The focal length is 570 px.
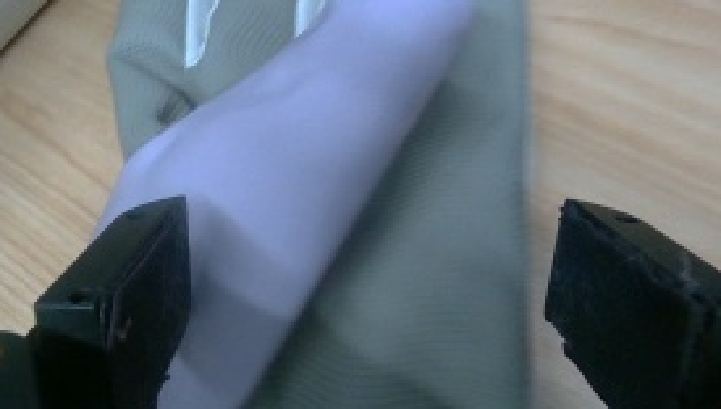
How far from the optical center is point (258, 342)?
94 mm

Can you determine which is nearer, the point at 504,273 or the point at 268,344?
the point at 268,344

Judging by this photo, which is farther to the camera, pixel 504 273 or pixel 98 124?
pixel 98 124

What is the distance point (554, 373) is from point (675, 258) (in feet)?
0.21

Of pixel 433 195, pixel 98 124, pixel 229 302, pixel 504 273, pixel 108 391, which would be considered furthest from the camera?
pixel 98 124

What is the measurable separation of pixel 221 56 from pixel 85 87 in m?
0.05

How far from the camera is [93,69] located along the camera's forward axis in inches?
6.77

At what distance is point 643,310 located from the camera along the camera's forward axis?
0.08 meters

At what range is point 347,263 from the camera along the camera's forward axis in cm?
12.5

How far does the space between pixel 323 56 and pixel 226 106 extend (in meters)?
0.02

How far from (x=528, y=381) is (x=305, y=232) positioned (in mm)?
65

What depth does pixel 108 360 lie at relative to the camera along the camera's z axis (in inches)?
2.46

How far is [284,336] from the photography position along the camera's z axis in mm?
96

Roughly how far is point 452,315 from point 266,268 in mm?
39

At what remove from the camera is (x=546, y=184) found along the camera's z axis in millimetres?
154

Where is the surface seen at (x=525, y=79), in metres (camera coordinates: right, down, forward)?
(0.043, -0.033, 0.155)

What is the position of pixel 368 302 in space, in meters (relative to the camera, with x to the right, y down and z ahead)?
(0.001, 0.019, 0.112)

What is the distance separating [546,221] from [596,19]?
68 mm

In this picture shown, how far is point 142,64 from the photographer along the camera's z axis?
0.15m

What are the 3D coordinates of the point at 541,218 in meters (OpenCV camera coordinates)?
(0.046, 0.004, 0.151)

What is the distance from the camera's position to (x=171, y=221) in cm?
8.2

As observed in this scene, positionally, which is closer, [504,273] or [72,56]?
[504,273]

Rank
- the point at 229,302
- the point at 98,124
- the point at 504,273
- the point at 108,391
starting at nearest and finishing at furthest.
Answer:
the point at 108,391
the point at 229,302
the point at 504,273
the point at 98,124
